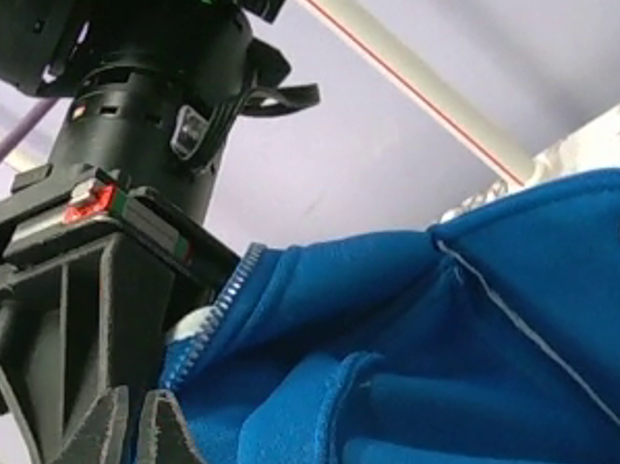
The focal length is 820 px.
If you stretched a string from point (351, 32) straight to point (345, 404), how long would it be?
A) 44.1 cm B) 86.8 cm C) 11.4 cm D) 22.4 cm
A

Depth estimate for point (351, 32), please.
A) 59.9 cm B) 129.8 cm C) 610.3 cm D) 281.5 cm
A

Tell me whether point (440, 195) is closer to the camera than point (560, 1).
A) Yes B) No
B

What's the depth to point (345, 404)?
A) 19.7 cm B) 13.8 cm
A

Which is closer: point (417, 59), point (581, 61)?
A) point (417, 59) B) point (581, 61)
A

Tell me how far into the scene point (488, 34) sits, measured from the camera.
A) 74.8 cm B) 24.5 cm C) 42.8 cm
A

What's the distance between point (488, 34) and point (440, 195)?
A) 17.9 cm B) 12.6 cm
A

